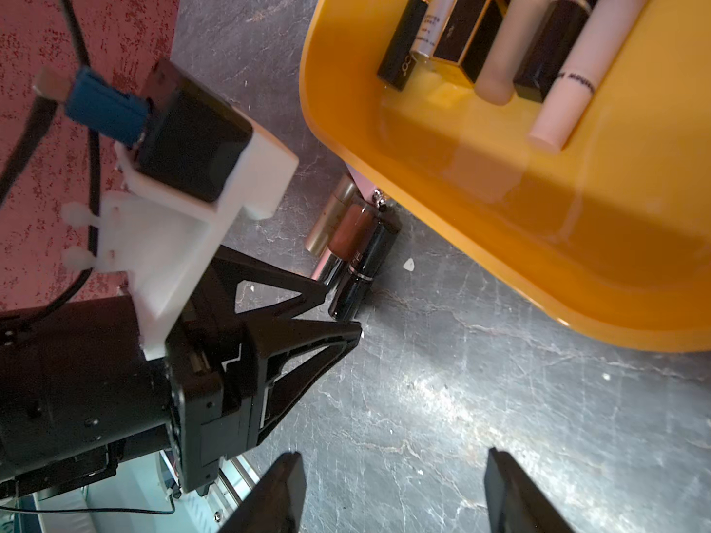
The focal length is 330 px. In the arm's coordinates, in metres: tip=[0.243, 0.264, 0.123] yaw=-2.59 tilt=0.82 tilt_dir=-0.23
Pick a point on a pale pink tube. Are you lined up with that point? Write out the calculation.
Pale pink tube: pixel (612, 19)
Spot straight below the gripper: (513, 396)
Error right in the picture ~ 0.055 m
Error up in the picture ~ 0.166 m
Picture right, in the arm's axes = (cos(yaw), sin(yaw)) = (cos(-2.59), sin(-2.59)) = (-0.852, -0.524)
Picture up, in the arm's axes = (-sin(yaw), cos(yaw)) = (0.524, -0.852)
Move = error right * picture right + error up * picture up = 0.055 * (-0.852, -0.524) + 0.166 * (0.524, -0.852) = (0.040, -0.170) m
New position = tip + move = (0.243, 0.264) + (0.040, -0.170) = (0.283, 0.094) m
Distance to move = sqrt(0.040**2 + (-0.170)**2) = 0.175 m
Lined up (within 0.02 m)? 0.175 >= 0.02, so no
